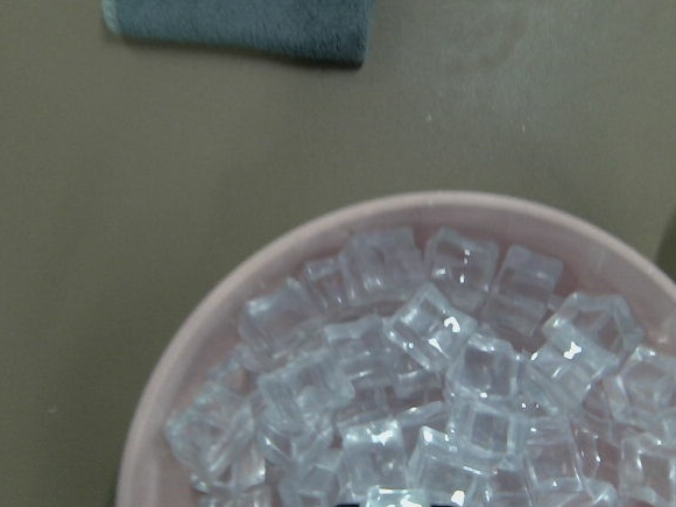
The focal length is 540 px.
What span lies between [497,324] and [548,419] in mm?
40

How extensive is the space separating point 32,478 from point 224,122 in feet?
0.629

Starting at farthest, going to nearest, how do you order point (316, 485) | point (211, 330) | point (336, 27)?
point (336, 27) > point (316, 485) > point (211, 330)

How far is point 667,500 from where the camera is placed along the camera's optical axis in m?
0.187

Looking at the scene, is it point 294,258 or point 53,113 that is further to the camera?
point 53,113

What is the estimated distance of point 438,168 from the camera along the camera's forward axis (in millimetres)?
262

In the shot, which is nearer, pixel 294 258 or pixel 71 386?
pixel 294 258

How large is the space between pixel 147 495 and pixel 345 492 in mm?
69

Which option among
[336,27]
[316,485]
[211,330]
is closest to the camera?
[211,330]

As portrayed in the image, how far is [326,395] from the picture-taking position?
0.196 meters

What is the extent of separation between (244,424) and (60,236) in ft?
0.456

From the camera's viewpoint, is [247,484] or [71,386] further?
[71,386]

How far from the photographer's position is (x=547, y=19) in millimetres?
263

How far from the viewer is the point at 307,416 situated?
19.5 centimetres

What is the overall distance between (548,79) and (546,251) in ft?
0.388

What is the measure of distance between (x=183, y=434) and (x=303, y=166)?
135 mm

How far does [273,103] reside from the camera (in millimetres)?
261

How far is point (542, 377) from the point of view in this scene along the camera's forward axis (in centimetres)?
19.6

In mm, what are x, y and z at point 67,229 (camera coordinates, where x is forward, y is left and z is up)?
(260, 130, 12)

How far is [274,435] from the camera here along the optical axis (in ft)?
0.638

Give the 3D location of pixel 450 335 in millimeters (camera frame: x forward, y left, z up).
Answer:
(196, -41, -30)

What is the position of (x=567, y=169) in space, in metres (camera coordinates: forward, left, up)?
(0.263, -0.113, 0.041)

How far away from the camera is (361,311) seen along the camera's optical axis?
0.197 m
